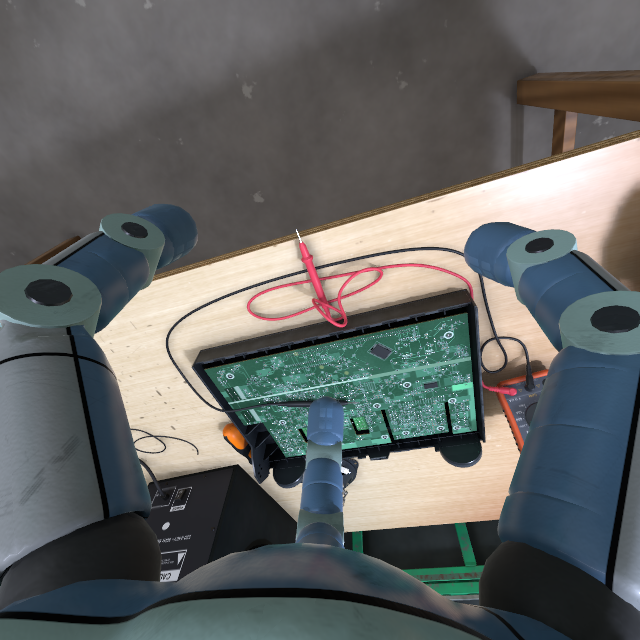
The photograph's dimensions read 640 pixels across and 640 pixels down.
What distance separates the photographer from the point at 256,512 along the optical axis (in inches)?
24.43

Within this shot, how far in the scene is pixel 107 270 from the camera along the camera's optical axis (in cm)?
7.8

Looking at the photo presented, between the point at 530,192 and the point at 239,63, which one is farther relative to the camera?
the point at 239,63

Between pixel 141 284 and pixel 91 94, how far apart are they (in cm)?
120.3

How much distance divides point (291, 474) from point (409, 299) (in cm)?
34.7

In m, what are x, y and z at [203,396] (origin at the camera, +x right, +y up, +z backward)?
(-0.179, -0.117, -0.508)

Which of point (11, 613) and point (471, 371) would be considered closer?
point (11, 613)

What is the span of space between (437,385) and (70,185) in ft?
4.204

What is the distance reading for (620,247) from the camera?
13.30 inches

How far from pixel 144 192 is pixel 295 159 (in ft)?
1.680

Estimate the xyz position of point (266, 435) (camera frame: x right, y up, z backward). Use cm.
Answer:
(-8.7, -18.8, -53.9)

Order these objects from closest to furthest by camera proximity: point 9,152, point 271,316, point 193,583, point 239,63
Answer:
point 193,583, point 271,316, point 239,63, point 9,152

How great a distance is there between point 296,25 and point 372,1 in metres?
0.189

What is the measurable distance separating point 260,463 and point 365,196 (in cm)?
85.0

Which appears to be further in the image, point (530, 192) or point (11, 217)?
point (11, 217)

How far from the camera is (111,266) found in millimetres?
79

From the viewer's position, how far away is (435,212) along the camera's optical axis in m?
0.326

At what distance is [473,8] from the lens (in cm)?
78.8

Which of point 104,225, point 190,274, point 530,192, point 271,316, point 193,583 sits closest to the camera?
point 193,583

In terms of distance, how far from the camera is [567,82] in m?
0.672

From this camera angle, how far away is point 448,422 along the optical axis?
20.10 inches

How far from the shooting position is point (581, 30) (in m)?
0.801

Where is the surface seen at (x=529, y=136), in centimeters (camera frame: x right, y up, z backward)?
(59.4, 52.0, -93.7)
